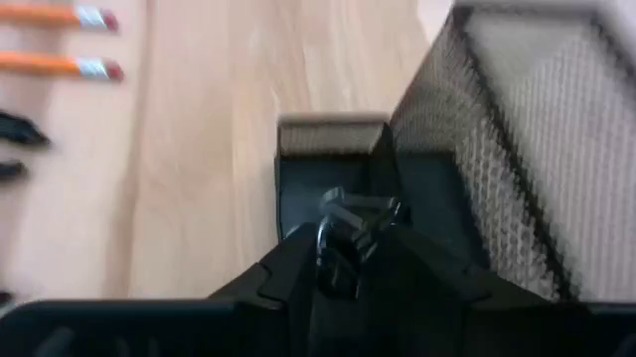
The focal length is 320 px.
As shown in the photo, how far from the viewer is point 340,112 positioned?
0.194 metres

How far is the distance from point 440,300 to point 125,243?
13.9cm

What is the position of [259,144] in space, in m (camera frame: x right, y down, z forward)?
(-0.033, -0.019, 0.177)

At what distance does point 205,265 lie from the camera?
0.147 m

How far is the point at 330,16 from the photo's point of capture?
0.749 feet

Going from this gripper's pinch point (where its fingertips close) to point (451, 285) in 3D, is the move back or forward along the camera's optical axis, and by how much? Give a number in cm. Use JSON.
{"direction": "back", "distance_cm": 4.7}

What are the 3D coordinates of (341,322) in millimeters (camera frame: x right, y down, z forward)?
(10, 64, 143)

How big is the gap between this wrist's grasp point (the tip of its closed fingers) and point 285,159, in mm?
77

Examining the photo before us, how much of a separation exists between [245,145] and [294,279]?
12.1 centimetres

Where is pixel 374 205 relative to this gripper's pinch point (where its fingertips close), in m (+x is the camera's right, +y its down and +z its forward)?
(0.009, -0.009, 0.007)

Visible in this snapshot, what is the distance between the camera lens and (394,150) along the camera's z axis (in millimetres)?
163

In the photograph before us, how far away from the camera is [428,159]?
181 millimetres

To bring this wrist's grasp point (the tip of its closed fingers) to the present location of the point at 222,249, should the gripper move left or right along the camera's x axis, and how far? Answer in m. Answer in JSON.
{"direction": "left", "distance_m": 0.056}

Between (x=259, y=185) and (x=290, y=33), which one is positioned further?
(x=290, y=33)

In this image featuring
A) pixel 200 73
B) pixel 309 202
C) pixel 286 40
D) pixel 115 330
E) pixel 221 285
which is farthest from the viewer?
pixel 286 40

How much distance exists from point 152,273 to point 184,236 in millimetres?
20

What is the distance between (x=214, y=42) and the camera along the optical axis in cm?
20.3

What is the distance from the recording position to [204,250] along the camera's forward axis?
5.89 inches

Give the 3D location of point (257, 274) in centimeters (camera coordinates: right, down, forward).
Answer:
(-1.3, 2.0, 6.9)

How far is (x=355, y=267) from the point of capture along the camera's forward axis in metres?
0.107

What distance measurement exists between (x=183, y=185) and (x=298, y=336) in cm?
11.4

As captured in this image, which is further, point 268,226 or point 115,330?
point 268,226

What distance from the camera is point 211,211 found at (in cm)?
15.8

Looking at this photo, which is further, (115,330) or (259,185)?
(259,185)

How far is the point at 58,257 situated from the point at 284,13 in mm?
194

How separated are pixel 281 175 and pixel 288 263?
99mm

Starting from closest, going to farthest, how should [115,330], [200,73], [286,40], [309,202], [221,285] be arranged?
[115,330] < [221,285] < [309,202] < [200,73] < [286,40]
